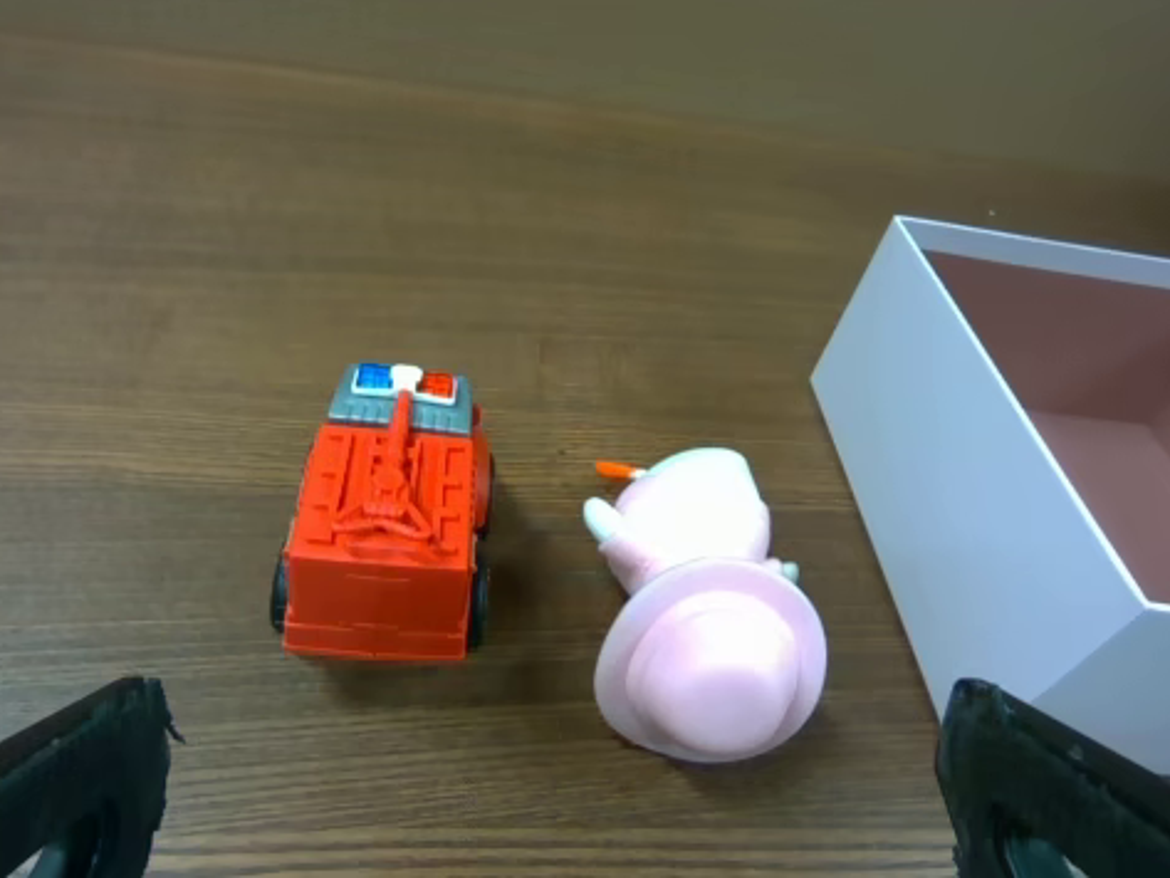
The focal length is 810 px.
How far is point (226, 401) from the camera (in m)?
0.32
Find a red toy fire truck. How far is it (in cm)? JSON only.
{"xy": [387, 513], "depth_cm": 19.7}
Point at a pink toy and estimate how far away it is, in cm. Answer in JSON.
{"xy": [706, 636], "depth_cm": 21.6}
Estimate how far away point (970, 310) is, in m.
0.36
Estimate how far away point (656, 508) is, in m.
0.26
